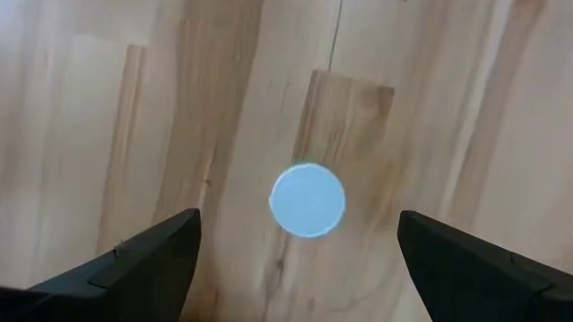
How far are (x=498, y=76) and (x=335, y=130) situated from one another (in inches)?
3.47

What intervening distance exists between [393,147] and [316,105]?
4.7 centimetres

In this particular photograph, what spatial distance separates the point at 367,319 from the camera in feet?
0.607

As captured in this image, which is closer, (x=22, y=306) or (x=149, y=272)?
(x=22, y=306)

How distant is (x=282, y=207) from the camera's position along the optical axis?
11.7 cm

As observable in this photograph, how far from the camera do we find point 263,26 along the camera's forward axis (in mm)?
171

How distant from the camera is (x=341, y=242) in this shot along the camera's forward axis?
0.181 meters

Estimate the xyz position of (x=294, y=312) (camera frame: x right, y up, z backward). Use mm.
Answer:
(5, -88, -185)

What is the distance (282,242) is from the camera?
182 millimetres

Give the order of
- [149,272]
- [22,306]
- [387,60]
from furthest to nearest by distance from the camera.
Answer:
1. [387,60]
2. [149,272]
3. [22,306]

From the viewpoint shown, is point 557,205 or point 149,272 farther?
point 557,205

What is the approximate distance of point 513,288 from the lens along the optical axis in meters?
0.063

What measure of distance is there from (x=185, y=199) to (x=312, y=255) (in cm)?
7.8

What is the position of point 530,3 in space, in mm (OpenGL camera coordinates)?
(122, 79, -167)

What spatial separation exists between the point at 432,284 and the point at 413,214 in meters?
0.022

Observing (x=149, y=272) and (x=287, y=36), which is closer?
(x=149, y=272)

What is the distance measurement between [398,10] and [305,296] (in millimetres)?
163

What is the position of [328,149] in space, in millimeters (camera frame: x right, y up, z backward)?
(23, 6, -176)

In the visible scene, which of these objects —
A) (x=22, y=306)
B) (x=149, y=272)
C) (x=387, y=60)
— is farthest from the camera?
(x=387, y=60)

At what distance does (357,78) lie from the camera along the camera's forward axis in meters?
0.173

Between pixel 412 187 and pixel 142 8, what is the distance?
17.4 cm

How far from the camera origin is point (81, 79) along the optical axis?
176 mm

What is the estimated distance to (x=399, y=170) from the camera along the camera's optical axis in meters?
0.177
